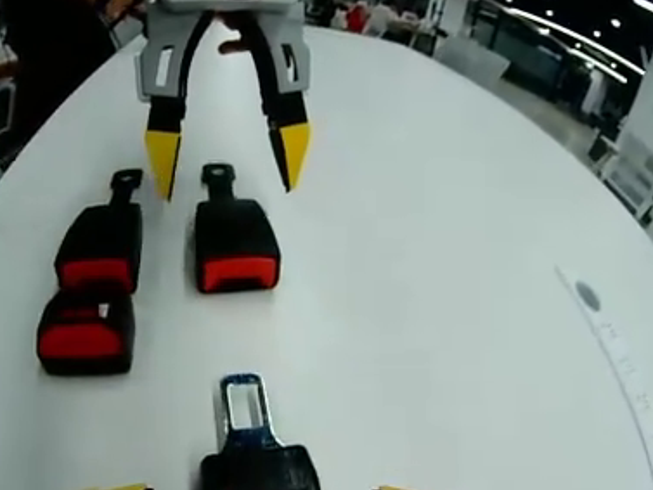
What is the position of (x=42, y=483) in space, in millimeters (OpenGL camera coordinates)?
(-129, -108, -104)

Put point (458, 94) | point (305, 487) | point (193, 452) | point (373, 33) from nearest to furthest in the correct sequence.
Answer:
point (305, 487), point (193, 452), point (458, 94), point (373, 33)

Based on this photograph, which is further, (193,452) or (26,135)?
(26,135)

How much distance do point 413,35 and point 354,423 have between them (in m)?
5.625

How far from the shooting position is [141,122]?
1.286 ft

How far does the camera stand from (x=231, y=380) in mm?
165

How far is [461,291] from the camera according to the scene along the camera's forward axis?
0.915 ft

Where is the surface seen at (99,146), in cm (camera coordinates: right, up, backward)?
(-23.6, 11.9, -33.5)

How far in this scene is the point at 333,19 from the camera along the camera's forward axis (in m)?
4.552

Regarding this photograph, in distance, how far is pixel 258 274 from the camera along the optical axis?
21.7 centimetres

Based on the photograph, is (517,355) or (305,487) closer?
(305,487)

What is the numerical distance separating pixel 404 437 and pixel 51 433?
187 millimetres

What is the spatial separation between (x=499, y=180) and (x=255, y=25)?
40.4cm

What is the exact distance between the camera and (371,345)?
217mm

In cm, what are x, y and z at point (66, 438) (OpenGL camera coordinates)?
(-12.4, -9.2, -12.6)

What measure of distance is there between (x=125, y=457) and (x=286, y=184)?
0.198m

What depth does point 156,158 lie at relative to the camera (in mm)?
211

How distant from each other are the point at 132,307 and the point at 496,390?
9.22 inches

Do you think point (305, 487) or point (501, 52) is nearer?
point (305, 487)

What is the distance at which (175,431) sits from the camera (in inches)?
5.82

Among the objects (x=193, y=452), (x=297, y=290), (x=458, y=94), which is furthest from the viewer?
(x=458, y=94)

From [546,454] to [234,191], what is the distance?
1.038ft

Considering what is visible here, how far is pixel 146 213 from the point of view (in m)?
0.262
